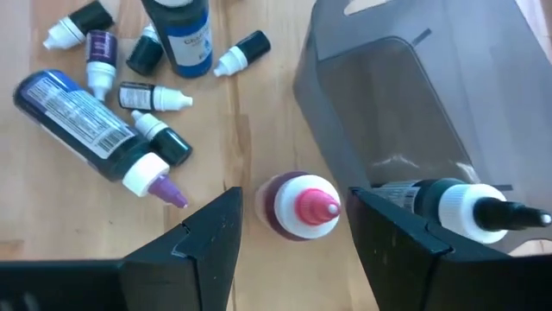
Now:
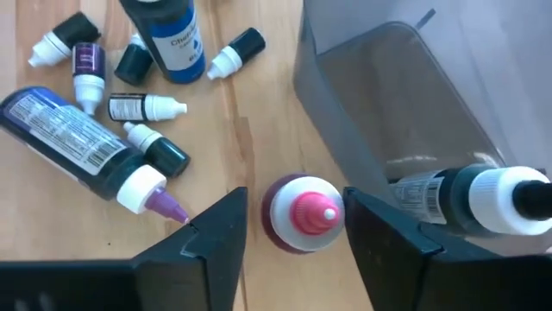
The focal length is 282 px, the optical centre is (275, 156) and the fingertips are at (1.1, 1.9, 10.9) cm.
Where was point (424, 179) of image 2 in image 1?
[403, 187]
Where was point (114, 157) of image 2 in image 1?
[123, 144]
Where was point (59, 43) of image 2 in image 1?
[74, 28]
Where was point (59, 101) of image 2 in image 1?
[73, 85]
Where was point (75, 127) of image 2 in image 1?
[87, 112]
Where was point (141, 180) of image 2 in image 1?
[147, 166]
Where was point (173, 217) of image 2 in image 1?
[173, 202]
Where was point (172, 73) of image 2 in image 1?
[181, 68]
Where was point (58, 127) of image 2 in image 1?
[72, 111]
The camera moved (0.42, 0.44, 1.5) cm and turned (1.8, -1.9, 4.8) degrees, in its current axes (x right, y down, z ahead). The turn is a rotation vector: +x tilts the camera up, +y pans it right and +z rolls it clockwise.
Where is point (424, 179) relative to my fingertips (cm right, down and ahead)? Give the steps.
In image 1: (403, 187)
Lens distortion: small
Without the rotation = (403, 187) rotated by (-1.8, 1.9, -4.8) degrees = (417, 185)
Parallax in x = 417 - 424 = -7 px, too small to triangulate
Depth ≈ 14.7 cm
Right of the camera = (x - centre x) * depth / focal length = (424 - 275) * 14.7 / 282 = 7.8 cm
Down from the camera = (y - centre y) * depth / focal length = (179 - 156) * 14.7 / 282 = 1.2 cm
Offset = (right, down, depth) - fingertips = (7.8, 1.2, 14.7) - (1.1, 1.9, 10.9) = (6.7, -0.7, 3.8) cm
Between the fingers? no
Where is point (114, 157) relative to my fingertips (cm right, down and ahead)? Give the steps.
In image 1: (123, 144)
Lens distortion: small
Without the rotation = (123, 144) rotated by (-1.8, 1.9, -4.8) degrees = (135, 165)
Parallax in x = 135 - 114 = 21 px
Pixels from centre = 135 - 275 = -140 px
Depth = (focal length * move right - pixels from centre * move ahead) / parallax = (282 * 0.42 - (-140) * 1.5) / 21 = (118.44 - (-210)) / 21 = 328.44 / 21 = 15.6 cm
Right of the camera = (x - centre x) * depth / focal length = (114 - 275) * 15.6 / 282 = -8.9 cm
Down from the camera = (y - centre y) * depth / focal length = (157 - 156) * 15.6 / 282 = 0.1 cm
Offset = (right, down, depth) - fingertips = (-8.9, 0.1, 15.6) - (1.1, 1.9, 10.9) = (-10.0, -1.8, 4.7) cm
Between the fingers? no
